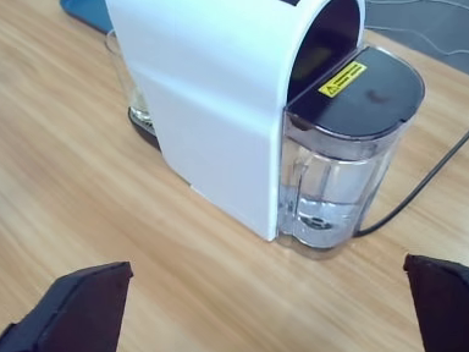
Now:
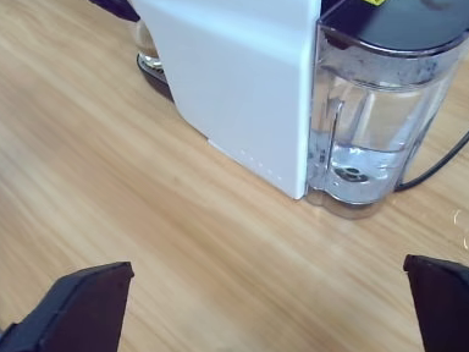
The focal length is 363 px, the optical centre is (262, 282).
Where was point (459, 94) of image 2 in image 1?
[409, 155]
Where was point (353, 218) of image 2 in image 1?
[318, 258]
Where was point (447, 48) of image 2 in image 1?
[385, 134]
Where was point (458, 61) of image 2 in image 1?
[396, 141]
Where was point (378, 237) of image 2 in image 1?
[339, 277]
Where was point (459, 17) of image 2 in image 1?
[395, 109]
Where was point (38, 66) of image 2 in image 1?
[34, 112]
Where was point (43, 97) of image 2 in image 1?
[38, 140]
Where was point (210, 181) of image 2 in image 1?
[192, 223]
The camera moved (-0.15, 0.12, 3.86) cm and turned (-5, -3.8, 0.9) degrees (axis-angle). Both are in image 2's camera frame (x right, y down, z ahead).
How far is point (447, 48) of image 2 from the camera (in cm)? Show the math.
Same point in image 1: (385, 134)
Lens distortion: small
Corrected for the turn = (385, 134) rotated by (5, 3.8, -0.9) degrees = (416, 89)
Parallax in y = 89 − 48 = 41 px
Pixels from centre = 89 − 282 = -193 px
Depth = (focal length × move down − pixels from centre × move ahead) / parallax = (363 × 0.12 − (-193) × 3.86) / 41 = (43.56 − (-744.98)) / 41 = 788.54 / 41 = 19.2 cm
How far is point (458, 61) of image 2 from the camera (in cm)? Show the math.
Same point in image 1: (396, 141)
Lens distortion: small
Corrected for the turn = (396, 141) rotated by (5, 3.8, -0.9) degrees = (427, 96)
Parallax in y = 96 − 61 = 35 px
Pixels from centre = 96 − 282 = -186 px
Depth = (focal length × move down − pixels from centre × move ahead) / parallax = (363 × 0.12 − (-186) × 3.86) / 35 = (43.56 − (-717.96)) / 35 = 761.52 / 35 = 21.8 cm
